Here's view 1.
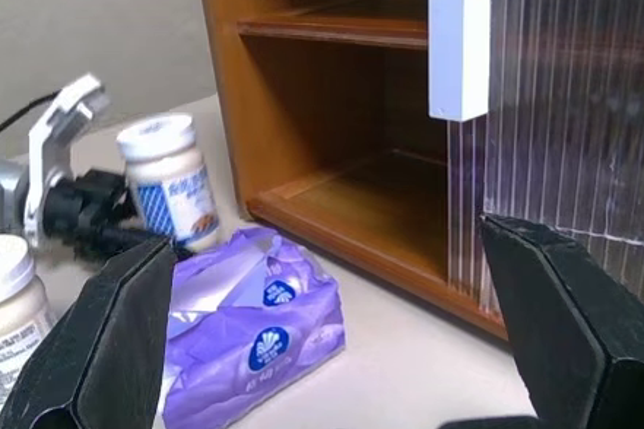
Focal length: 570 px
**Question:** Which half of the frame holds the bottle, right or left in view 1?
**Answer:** Left

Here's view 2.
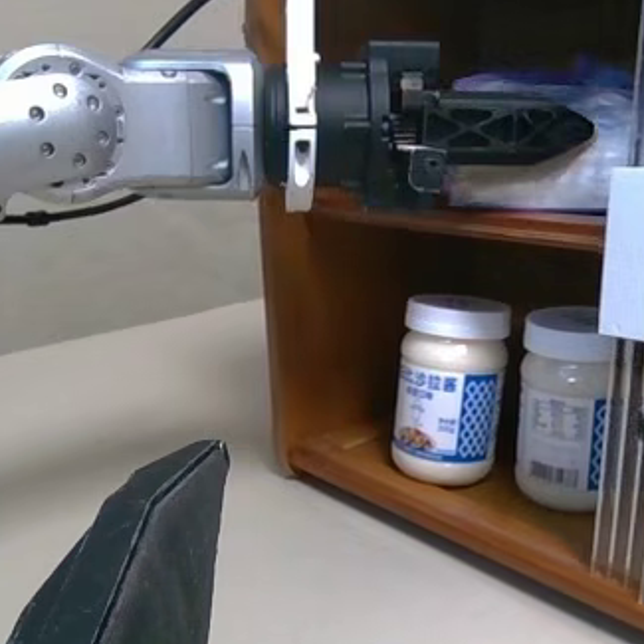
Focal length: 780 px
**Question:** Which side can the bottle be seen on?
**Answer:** Right

